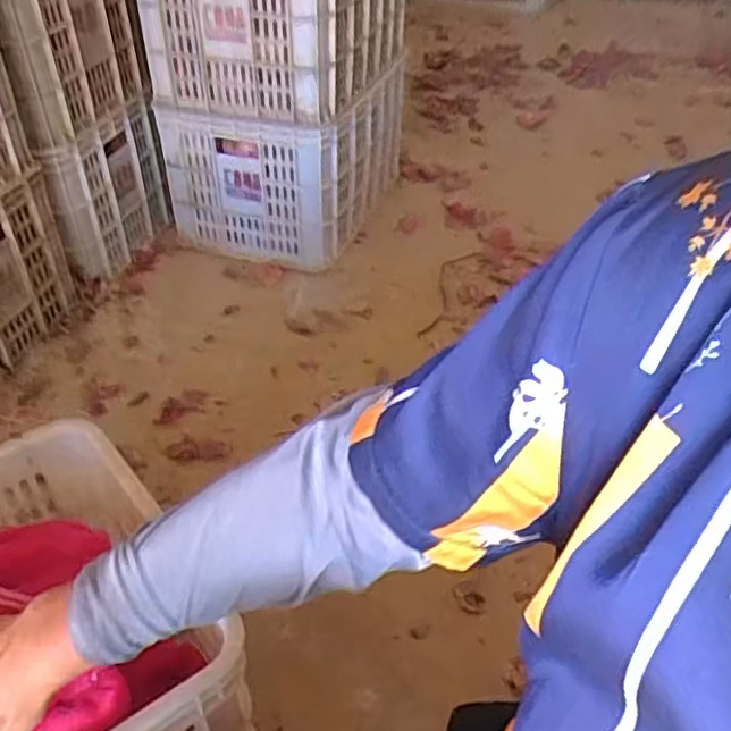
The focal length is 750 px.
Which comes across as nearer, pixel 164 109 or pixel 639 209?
pixel 639 209

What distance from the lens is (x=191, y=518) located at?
1.464 ft

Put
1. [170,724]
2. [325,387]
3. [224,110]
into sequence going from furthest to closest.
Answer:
1. [224,110]
2. [325,387]
3. [170,724]

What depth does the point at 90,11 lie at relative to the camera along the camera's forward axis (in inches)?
56.04

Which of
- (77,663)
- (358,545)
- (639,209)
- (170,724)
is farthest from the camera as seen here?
(170,724)

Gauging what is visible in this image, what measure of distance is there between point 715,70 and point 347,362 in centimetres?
184.5

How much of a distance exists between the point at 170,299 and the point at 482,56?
5.038ft

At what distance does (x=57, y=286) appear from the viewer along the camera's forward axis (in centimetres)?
132.7

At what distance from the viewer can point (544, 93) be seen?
2.21 metres

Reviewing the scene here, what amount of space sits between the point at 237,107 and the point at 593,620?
4.049 ft

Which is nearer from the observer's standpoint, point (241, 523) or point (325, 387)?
point (241, 523)

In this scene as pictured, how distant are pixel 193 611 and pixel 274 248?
44.01 inches

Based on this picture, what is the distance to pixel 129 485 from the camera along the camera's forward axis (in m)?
0.78

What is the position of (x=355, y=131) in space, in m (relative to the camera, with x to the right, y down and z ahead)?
(-0.018, -0.428, 1.389)

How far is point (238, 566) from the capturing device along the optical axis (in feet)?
1.46

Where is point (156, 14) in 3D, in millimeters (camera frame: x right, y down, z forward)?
(-361, -603, 1304)

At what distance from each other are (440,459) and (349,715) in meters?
0.59

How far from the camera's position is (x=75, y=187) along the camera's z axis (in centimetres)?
137.1

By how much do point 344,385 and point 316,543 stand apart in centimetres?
77.8

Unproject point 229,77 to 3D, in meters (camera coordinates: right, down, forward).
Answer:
(-0.233, -0.492, 1.300)

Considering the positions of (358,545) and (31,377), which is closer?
(358,545)

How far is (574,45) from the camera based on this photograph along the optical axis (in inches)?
98.07

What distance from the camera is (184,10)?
1.37 m
